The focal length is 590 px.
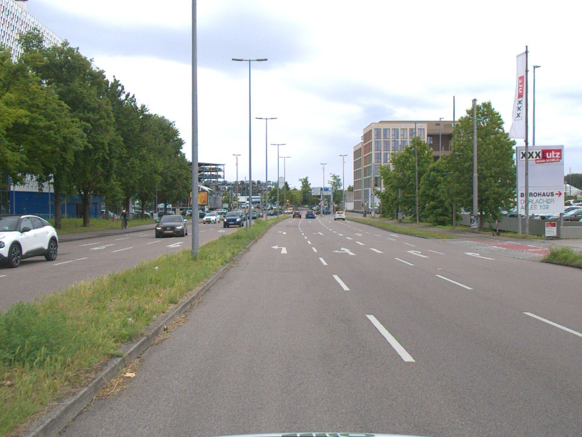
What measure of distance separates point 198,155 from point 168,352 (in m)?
10.7

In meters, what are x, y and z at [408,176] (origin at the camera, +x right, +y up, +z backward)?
(14.34, 4.94, -71.59)

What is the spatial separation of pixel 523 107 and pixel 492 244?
9347 millimetres

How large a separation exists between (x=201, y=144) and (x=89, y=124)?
34.2 metres

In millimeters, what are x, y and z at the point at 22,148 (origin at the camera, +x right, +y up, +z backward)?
(-18751, 4688, -41246)

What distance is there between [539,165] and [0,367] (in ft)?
126

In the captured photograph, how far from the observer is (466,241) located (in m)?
35.4

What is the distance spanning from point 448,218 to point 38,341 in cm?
5725

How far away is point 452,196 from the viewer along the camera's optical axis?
50.1 m

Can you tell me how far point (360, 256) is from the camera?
73.0 feet

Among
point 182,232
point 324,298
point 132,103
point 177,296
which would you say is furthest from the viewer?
point 132,103

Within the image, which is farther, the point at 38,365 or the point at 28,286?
the point at 28,286

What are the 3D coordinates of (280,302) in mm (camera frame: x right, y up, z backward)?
(-191, -1421, -10452)

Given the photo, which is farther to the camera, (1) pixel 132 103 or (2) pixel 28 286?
(1) pixel 132 103

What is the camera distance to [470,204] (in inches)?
1864

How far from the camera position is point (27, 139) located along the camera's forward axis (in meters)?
40.2

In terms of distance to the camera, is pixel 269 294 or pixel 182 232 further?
pixel 182 232

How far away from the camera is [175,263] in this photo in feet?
49.4

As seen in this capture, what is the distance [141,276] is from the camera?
35.5ft

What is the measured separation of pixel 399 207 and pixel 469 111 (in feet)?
99.4

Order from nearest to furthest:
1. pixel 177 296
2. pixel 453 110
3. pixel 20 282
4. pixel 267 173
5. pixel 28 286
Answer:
pixel 177 296, pixel 28 286, pixel 20 282, pixel 453 110, pixel 267 173

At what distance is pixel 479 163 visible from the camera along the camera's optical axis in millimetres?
45998

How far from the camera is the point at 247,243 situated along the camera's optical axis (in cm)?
2633
